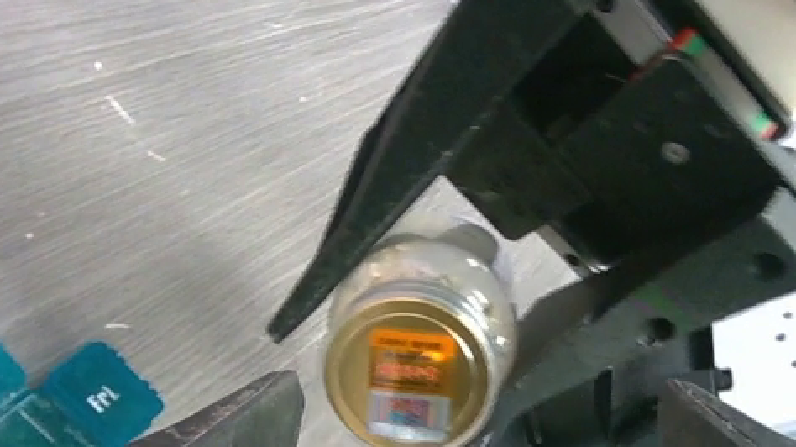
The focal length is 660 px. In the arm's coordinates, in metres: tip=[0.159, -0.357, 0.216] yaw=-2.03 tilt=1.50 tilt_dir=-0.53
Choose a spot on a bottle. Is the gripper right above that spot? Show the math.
Bottle: pixel (422, 347)
Where the gripper would land: (477, 390)
Offset right in the image ≈ -0.017 m
Offset up in the image ≈ 0.004 m
Image right, in the arm's axes = (cos(yaw), sin(yaw)) = (cos(-2.03), sin(-2.03)) = (-0.443, -0.896)
Image up, in the arm's axes = (-sin(yaw), cos(yaw)) = (0.896, -0.443)
Move = offset right × image right + offset up × image up = -0.017 × (-0.443, -0.896) + 0.004 × (0.896, -0.443) = (0.011, 0.013) m
Target = tip + move = (0.159, -0.357) + (0.011, 0.013) = (0.170, -0.344) m
Distance to move = √(0.011² + 0.013²) = 0.017 m
Lined up (within 0.02 m)? 0.017 < 0.02, so yes
